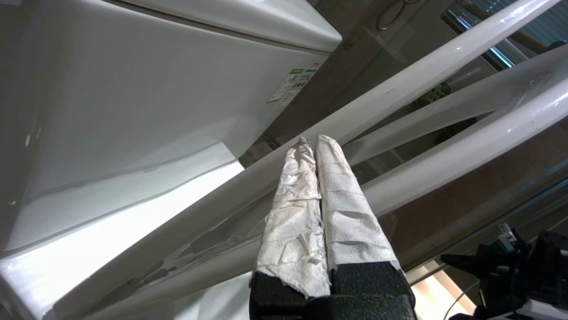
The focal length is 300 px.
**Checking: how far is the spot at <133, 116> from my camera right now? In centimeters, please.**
26.1 centimeters

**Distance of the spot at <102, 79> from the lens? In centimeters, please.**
20.7 centimeters

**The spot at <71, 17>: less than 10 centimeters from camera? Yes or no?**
No

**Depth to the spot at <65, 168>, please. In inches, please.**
10.2 inches

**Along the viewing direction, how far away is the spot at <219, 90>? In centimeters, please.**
31.8 centimeters

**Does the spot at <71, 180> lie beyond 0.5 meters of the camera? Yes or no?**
No

